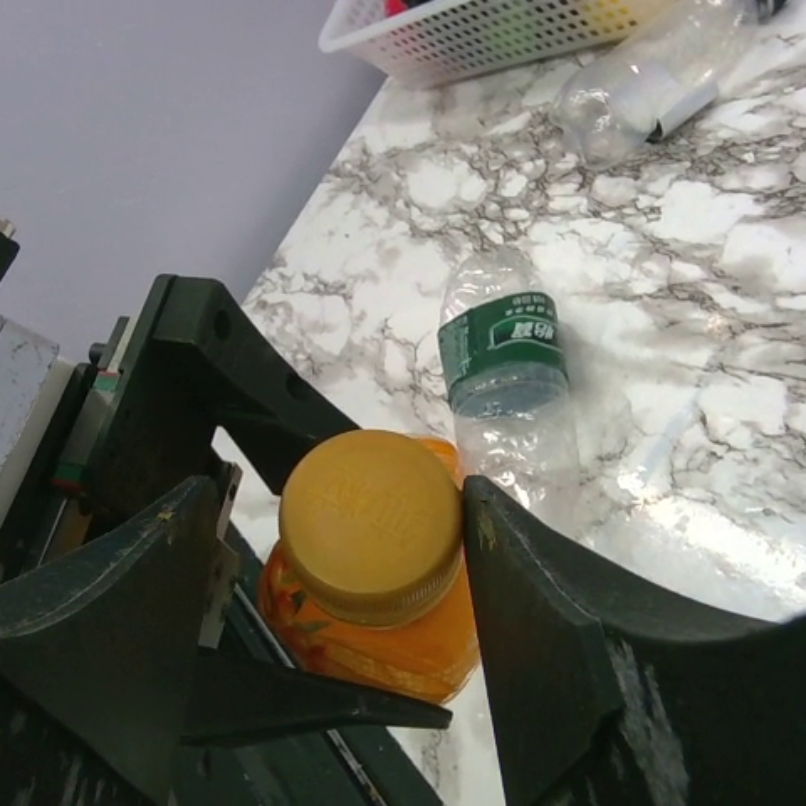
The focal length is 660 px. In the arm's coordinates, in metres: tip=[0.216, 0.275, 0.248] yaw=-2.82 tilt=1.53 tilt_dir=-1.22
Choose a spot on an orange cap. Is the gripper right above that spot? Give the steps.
Orange cap: pixel (371, 512)
Spot straight below the gripper: (336, 493)
Offset right in the image ≈ 0.011 m
Offset up in the image ≈ -0.009 m
Image right, in the arm's axes = (cos(yaw), sin(yaw)) = (cos(-2.82), sin(-2.82)) = (-0.949, -0.316)
Image up, in the arm's axes = (-sin(yaw), cos(yaw)) = (0.316, -0.949)
Move = offset right * image right + offset up * image up = 0.011 * (-0.949, -0.316) + (-0.009) * (0.316, -0.949) = (-0.013, 0.005) m
Goal = tip + move = (0.216, 0.275) + (-0.013, 0.005) = (0.203, 0.280) m
Distance to move = sqrt((-0.013)^2 + 0.005^2) = 0.014 m
Lined up (within 0.02 m)? 0.014 < 0.02, so yes
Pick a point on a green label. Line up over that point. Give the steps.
Green label: pixel (499, 356)
Spot straight below the gripper: (336, 493)
Offset right in the image ≈ -0.037 m (measured in the arm's xy plane; from this camera angle, the point appears right of the landing spot)
Offset up in the image ≈ 0.177 m
Image right, in the arm's axes = (cos(yaw), sin(yaw)) = (cos(-2.82), sin(-2.82)) = (-0.949, -0.316)
Image up, in the arm's axes = (-sin(yaw), cos(yaw)) = (0.316, -0.949)
Move = offset right * image right + offset up * image up = -0.037 * (-0.949, -0.316) + 0.177 * (0.316, -0.949) = (0.091, -0.156) m
Goal = tip + move = (0.216, 0.275) + (0.091, -0.156) = (0.307, 0.119) m
Distance to move = sqrt(0.091^2 + (-0.156)^2) = 0.181 m
Lined up before the move (within 0.02 m)? 0.181 >= 0.02, so no
